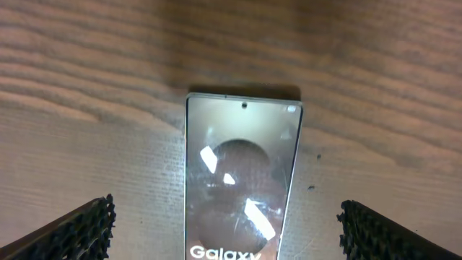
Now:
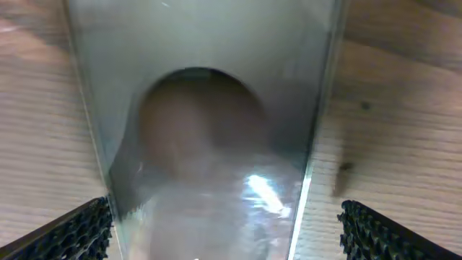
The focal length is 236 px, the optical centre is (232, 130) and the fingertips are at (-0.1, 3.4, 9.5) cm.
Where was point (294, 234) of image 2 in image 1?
[283, 225]
